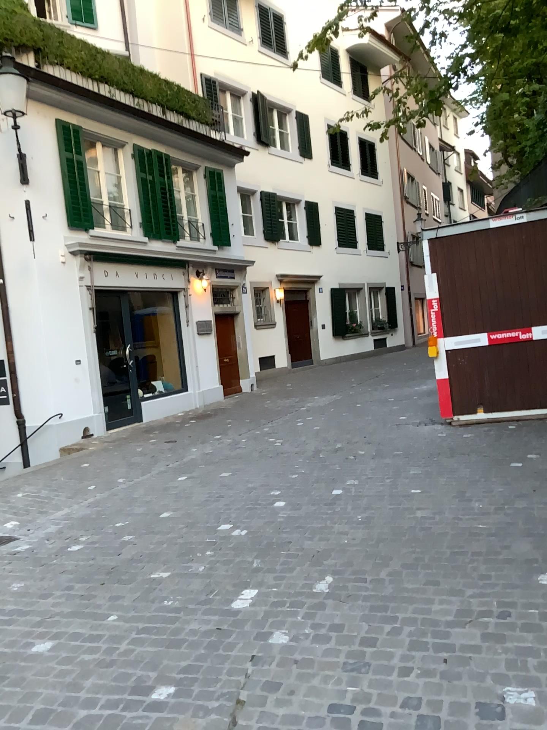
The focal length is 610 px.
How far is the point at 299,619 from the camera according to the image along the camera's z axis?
9.63ft

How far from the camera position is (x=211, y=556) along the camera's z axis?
3982 mm

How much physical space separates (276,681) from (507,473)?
3.05m

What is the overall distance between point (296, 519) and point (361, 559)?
39.8 inches

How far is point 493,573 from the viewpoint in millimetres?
3217

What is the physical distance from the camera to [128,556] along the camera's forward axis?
4152mm

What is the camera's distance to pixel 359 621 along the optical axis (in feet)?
9.32

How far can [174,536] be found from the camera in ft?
14.7

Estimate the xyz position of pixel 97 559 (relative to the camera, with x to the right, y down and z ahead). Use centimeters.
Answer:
(-120, 138, 416)

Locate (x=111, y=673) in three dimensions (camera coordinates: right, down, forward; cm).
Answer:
(-70, 138, 265)

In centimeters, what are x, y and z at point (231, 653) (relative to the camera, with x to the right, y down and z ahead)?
(-18, 131, 269)

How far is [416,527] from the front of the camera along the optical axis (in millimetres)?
4074

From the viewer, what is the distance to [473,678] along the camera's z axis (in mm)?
2312

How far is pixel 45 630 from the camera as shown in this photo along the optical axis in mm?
3139
